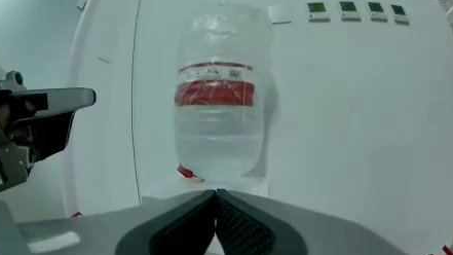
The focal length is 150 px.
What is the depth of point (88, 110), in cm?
75.8
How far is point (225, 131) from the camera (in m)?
0.341
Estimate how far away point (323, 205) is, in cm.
42.6
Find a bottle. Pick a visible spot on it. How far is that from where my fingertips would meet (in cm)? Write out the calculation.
Where the fingertips would meet: pixel (205, 183), depth ≈ 10.7 cm
Bottle: pixel (223, 57), depth ≈ 35.5 cm
Ahead = object depth − fingertip depth = 35.5 − 10.7 = 24.8 cm
Right of the fingertips ≈ 2.6 cm
Down from the fingertips ≈ -18.1 cm
Distance = √(ahead² + right² + down²) = √(24.8² + 2.6² + (-18.1)²) = 30.8 cm
